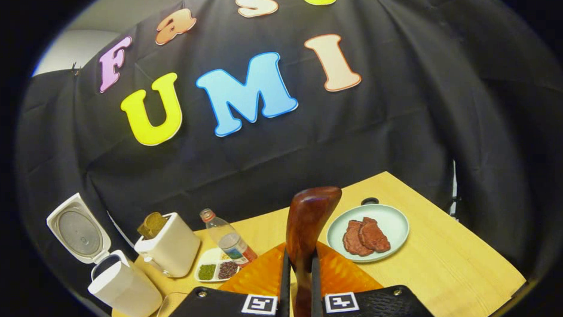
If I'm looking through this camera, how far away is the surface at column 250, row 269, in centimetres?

9.8 cm

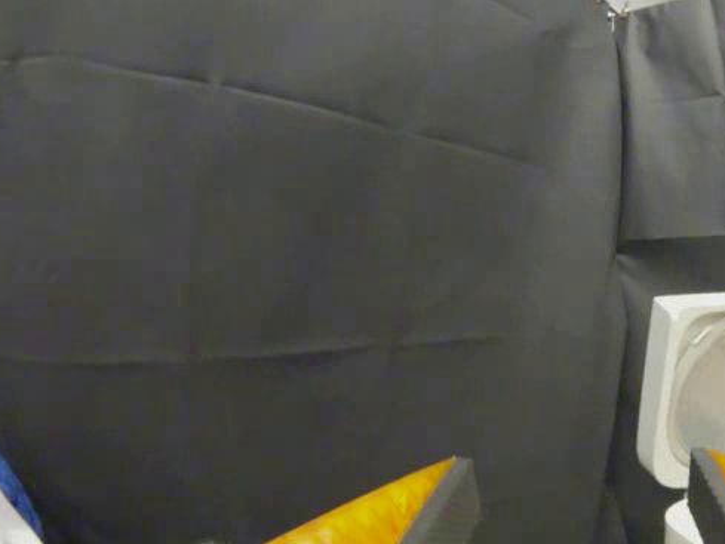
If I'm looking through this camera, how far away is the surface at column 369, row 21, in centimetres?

75.6 cm

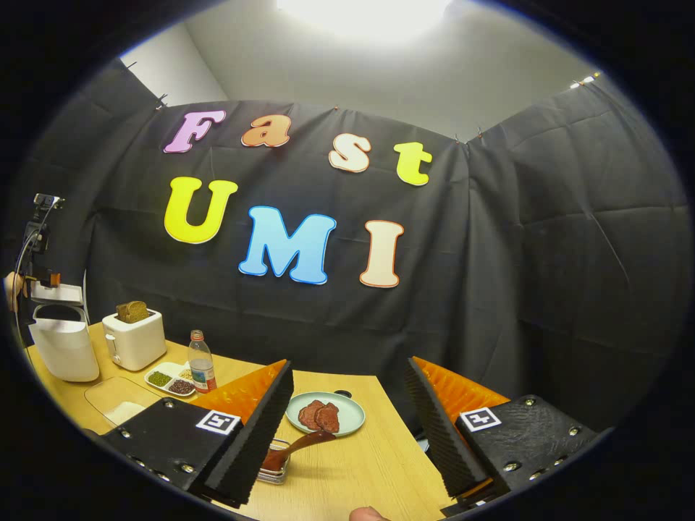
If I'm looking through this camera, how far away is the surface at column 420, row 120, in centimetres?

140.9 cm

